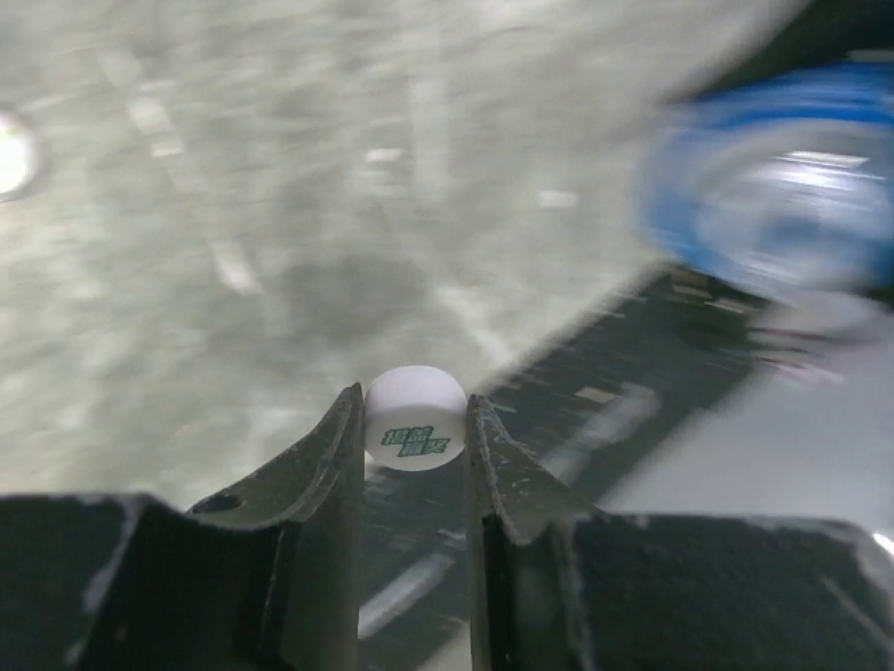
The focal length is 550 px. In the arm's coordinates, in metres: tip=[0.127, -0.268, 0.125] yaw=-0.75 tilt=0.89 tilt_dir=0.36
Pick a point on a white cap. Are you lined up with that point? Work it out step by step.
White cap: at (414, 411)
Going straight down, the gripper lands at: (423, 404)
Offset right in the picture: about -0.007 m
Offset up in the picture: about 0.000 m
Picture right, in the arm's axes = (cos(yaw), sin(yaw)) = (cos(-0.75), sin(-0.75)) = (0.732, -0.682)
Picture up, in the arm's axes = (-sin(yaw), cos(yaw)) = (0.682, 0.732)
Move = offset right * picture right + offset up * picture up = -0.007 * (0.732, -0.682) + 0.000 * (0.682, 0.732) = (-0.005, 0.005) m
New position = tip + move = (0.127, -0.268) + (-0.005, 0.005) = (0.122, -0.263) m
Distance to move = sqrt((-0.005)^2 + 0.005^2) = 0.007 m
Lined up (within 0.02 m)? 0.007 < 0.02, so yes
